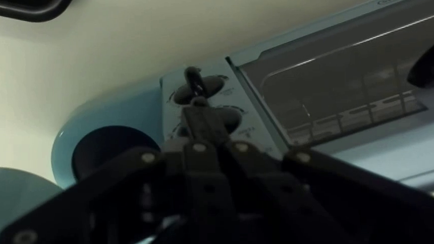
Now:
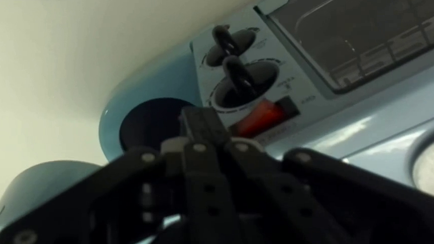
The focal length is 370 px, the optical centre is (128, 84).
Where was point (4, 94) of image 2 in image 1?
out of view
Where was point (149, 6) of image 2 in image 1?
[133, 63]
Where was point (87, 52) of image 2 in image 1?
[67, 97]
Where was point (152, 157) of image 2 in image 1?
on the gripper
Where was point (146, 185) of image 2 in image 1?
on the gripper
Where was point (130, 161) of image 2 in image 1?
on the gripper
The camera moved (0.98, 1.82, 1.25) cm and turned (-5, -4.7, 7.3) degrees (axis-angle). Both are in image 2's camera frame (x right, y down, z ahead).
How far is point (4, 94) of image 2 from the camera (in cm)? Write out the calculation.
In image 1: out of view, so can't triangulate
Estimated depth ≈ 38.6 cm
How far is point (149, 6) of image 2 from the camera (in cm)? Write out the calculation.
In image 1: (133, 63)
Lens distortion: small
With the camera's turn undone = (133, 63) rotated by (5, 4.7, -7.3) degrees = (159, 28)
Shift in y = 28 − 6 = 22 px
Pixels from centre = 28 − 84 = -56 px
Depth = (focal length × move down − pixels from centre × move ahead) / shift = (370 × 1.82 − (-56) × 1.25) / 22 = (673.4 − (-70)) / 22 = 743.4 / 22 = 33.8 cm
